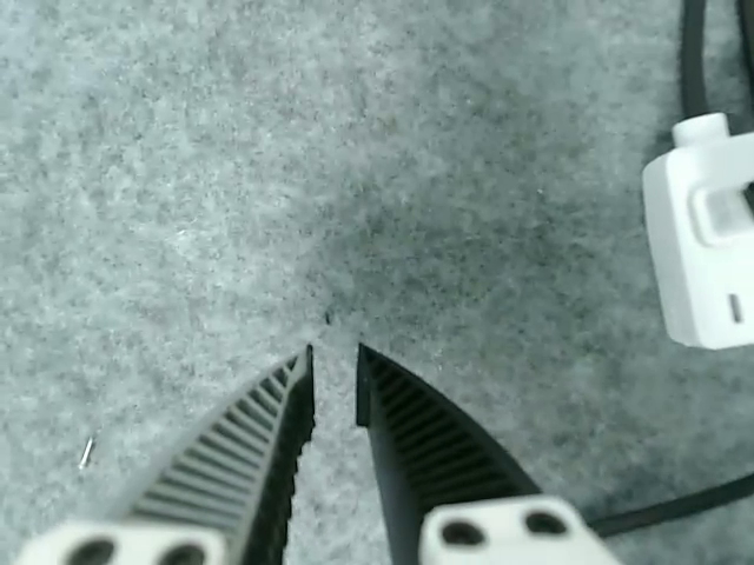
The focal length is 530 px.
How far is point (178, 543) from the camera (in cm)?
6.9
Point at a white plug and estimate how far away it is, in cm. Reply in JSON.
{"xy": [700, 217], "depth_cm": 12.5}
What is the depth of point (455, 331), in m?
0.150
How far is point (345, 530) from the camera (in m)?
0.156
